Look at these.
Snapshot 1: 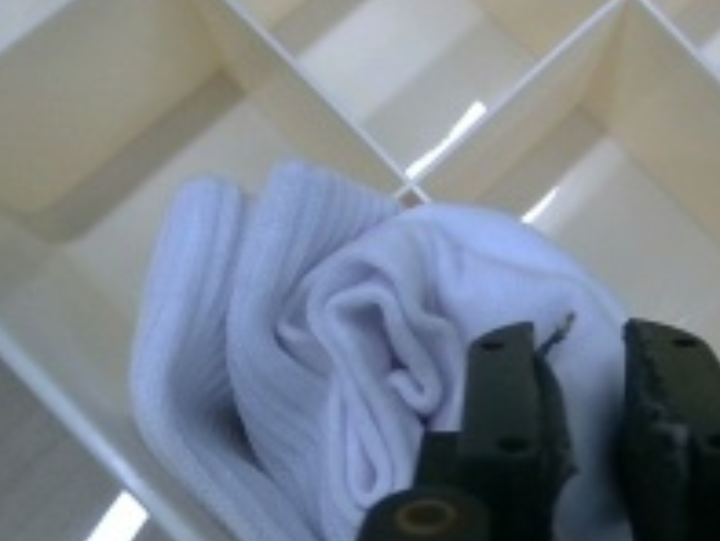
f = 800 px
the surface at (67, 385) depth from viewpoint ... 12 centimeters
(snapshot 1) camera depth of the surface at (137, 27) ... 17 centimeters
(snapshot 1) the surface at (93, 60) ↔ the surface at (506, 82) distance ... 9 centimeters
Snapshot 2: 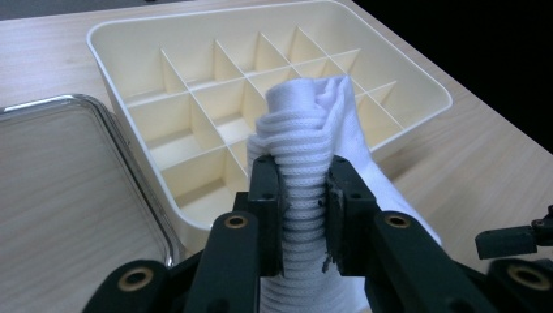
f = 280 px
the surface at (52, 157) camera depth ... 23 centimeters
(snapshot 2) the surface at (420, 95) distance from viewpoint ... 31 centimeters
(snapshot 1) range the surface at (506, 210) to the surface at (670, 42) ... 6 centimeters
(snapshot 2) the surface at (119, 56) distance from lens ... 25 centimeters
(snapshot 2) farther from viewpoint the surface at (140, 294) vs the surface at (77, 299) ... the surface at (77, 299)
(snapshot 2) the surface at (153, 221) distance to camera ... 22 centimeters
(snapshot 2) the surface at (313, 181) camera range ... 9 centimeters
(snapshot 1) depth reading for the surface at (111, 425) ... 12 centimeters
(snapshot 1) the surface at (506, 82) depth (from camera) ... 20 centimeters
